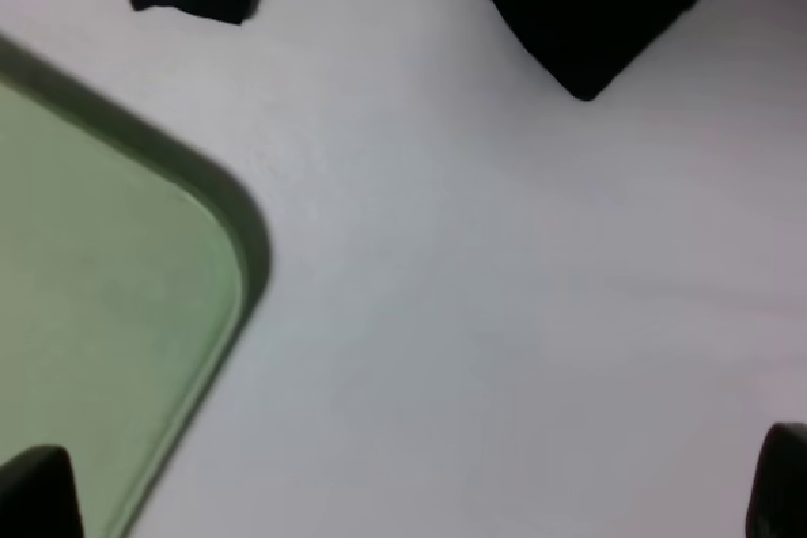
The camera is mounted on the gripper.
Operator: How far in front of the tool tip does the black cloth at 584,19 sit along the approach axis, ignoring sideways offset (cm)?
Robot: approximately 13.7 cm
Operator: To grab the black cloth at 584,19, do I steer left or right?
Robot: right
